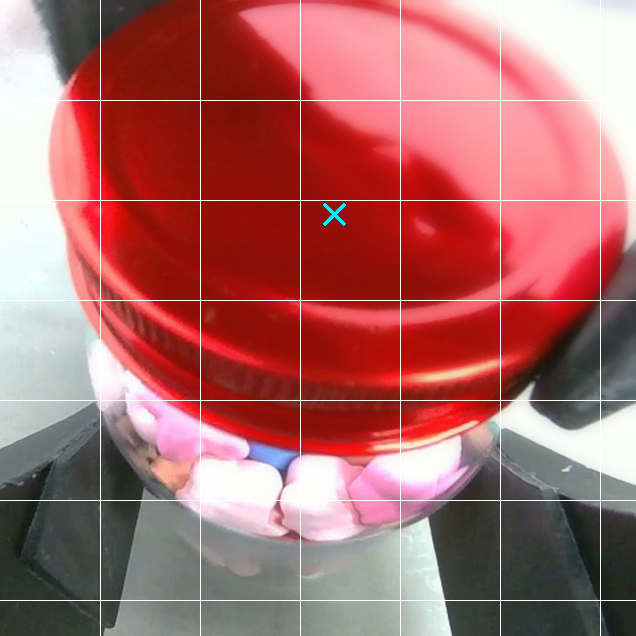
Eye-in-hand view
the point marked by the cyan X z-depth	5 centimetres
